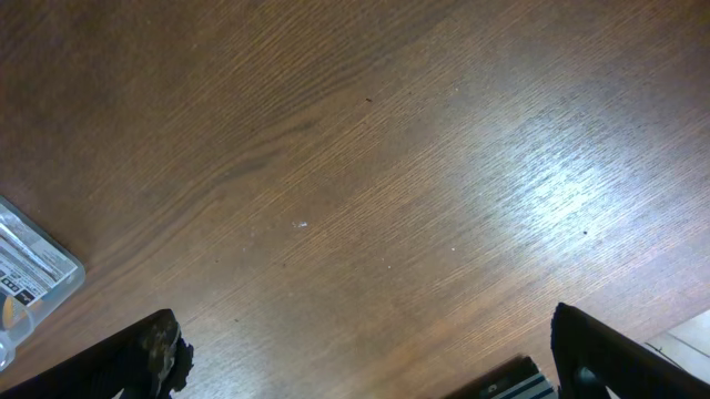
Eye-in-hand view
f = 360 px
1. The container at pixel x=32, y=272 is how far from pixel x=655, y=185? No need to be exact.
0.51 metres
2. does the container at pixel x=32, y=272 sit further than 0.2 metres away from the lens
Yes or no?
yes
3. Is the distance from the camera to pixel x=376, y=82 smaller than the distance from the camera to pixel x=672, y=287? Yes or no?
yes
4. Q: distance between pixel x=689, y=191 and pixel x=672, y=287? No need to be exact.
0.10 metres
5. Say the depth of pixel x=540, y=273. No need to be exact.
0.33 metres
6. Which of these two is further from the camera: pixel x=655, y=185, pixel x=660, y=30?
pixel x=655, y=185
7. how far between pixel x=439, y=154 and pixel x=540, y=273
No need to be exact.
0.15 metres
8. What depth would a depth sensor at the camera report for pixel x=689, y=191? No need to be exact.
0.31 metres
